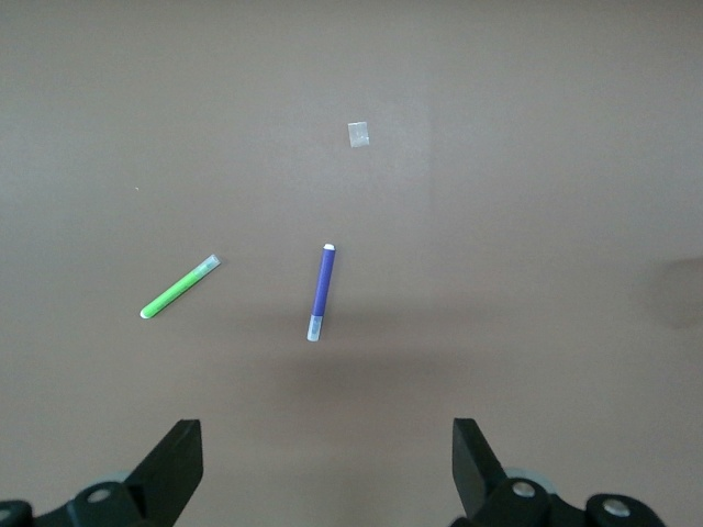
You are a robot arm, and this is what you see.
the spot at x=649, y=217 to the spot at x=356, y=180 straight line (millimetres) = 381
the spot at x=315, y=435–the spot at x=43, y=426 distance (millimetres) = 399
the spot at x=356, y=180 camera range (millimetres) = 553
